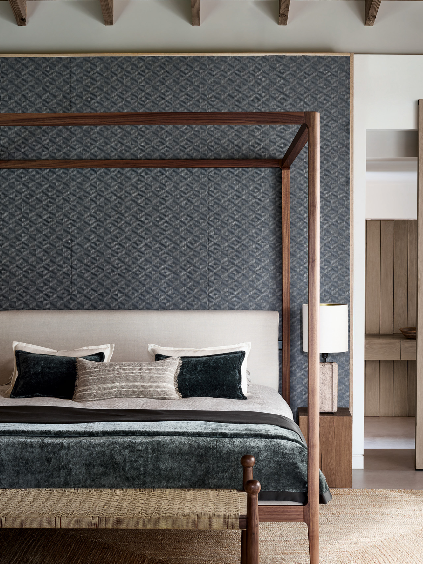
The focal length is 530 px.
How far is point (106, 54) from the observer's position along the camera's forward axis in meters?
4.20

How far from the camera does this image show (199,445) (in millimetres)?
2534

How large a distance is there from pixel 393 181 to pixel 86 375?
4.22 metres

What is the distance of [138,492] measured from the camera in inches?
92.4

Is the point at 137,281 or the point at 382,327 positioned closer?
the point at 137,281

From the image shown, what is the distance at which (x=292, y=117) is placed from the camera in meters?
2.50

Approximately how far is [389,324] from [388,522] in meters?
3.07

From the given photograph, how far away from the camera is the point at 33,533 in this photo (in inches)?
119

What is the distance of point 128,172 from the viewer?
4203 mm

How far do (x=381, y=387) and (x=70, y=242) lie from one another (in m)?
3.65

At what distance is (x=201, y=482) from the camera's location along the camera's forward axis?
2.50m

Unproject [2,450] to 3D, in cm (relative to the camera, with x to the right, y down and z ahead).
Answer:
(-100, 81, 255)

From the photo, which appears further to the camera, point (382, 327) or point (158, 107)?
point (382, 327)

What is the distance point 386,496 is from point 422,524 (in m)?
0.45

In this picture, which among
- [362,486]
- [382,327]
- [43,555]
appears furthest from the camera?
[382,327]

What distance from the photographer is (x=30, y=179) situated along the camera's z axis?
4.21 metres

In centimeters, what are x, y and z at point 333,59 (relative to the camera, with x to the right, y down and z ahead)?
(96, -175, 419)

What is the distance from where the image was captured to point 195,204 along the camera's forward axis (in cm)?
422

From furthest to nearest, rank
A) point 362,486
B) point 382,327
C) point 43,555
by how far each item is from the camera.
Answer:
point 382,327 > point 362,486 > point 43,555

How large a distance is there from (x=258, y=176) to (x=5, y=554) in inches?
119

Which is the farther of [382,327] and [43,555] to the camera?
[382,327]

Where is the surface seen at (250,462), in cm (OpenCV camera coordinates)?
(15, 70, 206)

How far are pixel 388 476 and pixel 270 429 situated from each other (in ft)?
5.85
